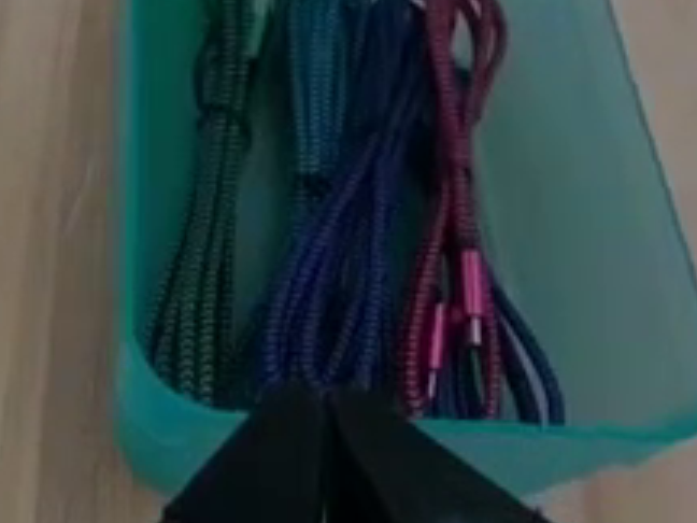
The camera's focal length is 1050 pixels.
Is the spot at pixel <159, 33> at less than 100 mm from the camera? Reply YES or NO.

NO

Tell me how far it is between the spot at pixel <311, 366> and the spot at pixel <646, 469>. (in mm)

Straight line: 105 mm.

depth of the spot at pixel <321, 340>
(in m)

Somewhere near 0.254 m.

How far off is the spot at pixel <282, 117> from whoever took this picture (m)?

Roughly 0.309 m.

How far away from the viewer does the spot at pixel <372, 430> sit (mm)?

About 93 mm from the camera.

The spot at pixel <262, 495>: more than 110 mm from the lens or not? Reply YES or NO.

NO

